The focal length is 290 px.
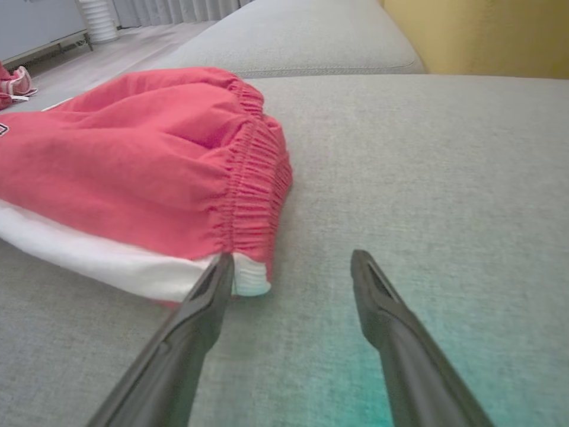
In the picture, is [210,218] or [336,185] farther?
[336,185]

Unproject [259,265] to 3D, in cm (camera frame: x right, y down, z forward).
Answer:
(-1.0, 2.1, 11.8)

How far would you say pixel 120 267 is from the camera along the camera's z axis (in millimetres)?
122

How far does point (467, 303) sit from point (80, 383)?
0.164m

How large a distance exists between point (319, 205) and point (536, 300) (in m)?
0.108

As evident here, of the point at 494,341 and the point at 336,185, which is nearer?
the point at 494,341

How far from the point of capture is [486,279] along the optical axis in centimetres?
12.5

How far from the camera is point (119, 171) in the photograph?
0.130m

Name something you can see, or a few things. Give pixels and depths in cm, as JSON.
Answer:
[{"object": "elastic waistband", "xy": [251, 195], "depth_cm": 12.7}]

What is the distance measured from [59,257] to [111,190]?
0.124 ft

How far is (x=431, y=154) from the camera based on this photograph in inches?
7.61

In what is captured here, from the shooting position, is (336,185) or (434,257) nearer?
(434,257)

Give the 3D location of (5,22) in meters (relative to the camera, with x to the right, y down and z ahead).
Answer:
(-1.841, -1.263, 1.927)

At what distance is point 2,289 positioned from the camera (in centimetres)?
14.8

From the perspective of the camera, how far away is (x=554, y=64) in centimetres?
42.3

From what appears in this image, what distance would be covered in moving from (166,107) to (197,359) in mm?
141

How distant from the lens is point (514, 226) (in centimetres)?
14.5

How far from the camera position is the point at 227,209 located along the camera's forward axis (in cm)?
12.2
